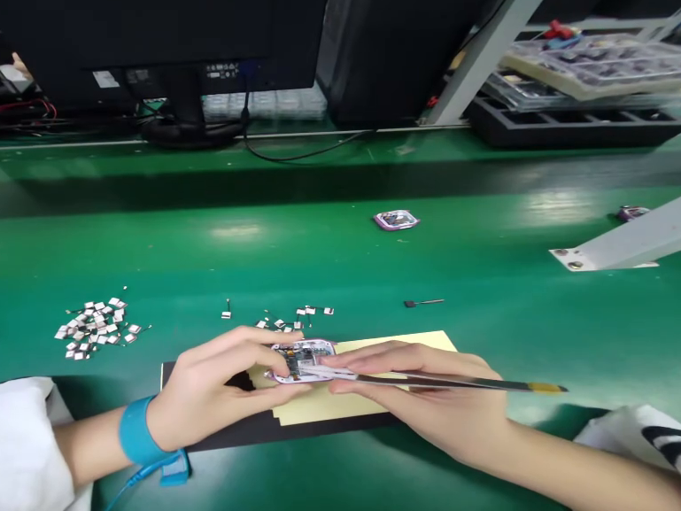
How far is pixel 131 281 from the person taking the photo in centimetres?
24.7

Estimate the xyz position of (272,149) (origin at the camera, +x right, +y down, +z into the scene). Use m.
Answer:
(-0.142, -0.288, 0.579)

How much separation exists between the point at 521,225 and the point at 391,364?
384mm

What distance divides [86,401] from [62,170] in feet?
2.192

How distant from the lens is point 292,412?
0.661 feet

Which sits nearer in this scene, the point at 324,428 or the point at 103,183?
the point at 324,428

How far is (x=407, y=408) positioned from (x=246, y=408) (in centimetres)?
9.6

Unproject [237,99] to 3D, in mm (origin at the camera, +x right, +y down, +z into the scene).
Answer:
(-198, -394, 530)

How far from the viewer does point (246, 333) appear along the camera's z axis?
169mm

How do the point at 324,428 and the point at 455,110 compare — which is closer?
the point at 324,428

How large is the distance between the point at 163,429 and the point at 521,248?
17.62 inches

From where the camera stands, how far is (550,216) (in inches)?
19.45

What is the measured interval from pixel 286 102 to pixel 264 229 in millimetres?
389

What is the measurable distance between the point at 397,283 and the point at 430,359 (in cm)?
17.4

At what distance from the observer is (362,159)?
1.730 ft

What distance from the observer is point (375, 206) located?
47.9 cm

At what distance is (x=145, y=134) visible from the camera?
48.0 centimetres

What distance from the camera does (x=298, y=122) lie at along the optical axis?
596 mm

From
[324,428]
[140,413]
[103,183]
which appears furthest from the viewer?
[103,183]

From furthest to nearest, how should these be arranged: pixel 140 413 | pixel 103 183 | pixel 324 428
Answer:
pixel 103 183 → pixel 324 428 → pixel 140 413

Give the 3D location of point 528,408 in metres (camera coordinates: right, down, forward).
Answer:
(0.148, 0.168, 0.270)

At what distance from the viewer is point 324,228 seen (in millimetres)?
389
